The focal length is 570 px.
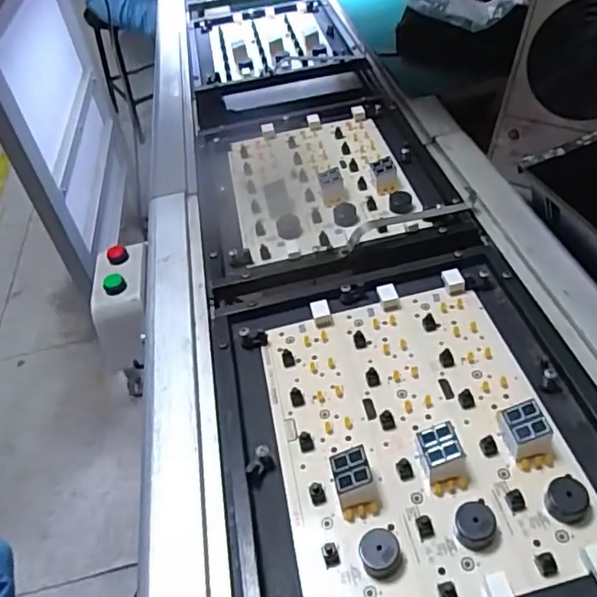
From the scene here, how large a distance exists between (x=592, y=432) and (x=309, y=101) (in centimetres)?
64.9

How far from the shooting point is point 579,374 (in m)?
0.369

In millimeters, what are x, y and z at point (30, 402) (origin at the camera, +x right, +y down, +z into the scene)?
(-621, 239, 1396)

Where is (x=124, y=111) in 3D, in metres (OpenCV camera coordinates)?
(-0.672, -0.725, 2.222)

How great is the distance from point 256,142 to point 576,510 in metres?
0.476

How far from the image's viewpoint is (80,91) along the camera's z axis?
4.647ft

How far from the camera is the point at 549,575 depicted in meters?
0.289

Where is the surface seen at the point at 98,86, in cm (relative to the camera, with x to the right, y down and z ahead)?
(-51.9, -55.5, 149.9)

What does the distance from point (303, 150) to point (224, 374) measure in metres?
0.298

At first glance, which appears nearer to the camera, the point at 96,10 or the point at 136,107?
the point at 96,10

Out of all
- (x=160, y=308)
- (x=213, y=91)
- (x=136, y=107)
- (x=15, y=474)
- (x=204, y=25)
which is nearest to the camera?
(x=160, y=308)

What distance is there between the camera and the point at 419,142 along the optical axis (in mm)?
592

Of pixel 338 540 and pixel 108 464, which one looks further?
pixel 108 464

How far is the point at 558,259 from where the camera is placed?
432mm

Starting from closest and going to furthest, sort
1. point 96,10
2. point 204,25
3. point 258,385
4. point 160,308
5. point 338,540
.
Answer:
point 338,540
point 258,385
point 160,308
point 204,25
point 96,10

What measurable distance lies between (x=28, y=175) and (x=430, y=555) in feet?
2.884

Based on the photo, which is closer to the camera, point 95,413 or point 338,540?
point 338,540

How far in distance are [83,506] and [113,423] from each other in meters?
0.191

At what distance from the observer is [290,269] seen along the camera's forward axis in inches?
18.85

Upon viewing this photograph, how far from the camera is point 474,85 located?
0.651m

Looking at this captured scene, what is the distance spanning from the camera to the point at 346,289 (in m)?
0.443

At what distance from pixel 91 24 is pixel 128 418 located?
1392 mm

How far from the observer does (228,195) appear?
22.23 inches
